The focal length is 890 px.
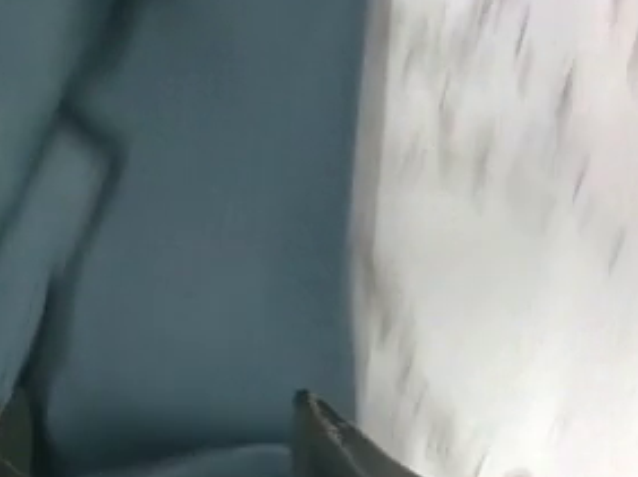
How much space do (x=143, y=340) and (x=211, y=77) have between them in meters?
0.066

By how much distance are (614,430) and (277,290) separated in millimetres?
80

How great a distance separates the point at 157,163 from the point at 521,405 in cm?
10.2

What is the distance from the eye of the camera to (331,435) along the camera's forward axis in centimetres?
12.3

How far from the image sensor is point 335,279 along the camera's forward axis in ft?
0.699

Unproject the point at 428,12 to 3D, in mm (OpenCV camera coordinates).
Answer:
(23, -50, 207)

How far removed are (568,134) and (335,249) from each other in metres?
0.056

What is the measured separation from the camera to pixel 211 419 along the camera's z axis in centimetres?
21.4

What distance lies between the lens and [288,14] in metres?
0.208

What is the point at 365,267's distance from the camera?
0.214 meters

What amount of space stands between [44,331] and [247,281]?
0.184 feet

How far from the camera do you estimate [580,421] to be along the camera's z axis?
0.205 m

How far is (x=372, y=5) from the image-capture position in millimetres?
210

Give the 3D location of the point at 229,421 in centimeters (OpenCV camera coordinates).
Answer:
(-2.2, 4.5, 21.4)

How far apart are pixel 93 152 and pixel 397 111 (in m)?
0.073

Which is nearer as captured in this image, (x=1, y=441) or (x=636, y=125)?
(x=1, y=441)

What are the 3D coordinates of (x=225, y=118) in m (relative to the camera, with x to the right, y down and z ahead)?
(-0.023, -0.028, 0.211)

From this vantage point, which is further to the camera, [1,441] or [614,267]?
[614,267]

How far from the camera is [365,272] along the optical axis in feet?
0.702

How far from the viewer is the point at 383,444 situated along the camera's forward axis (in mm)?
216
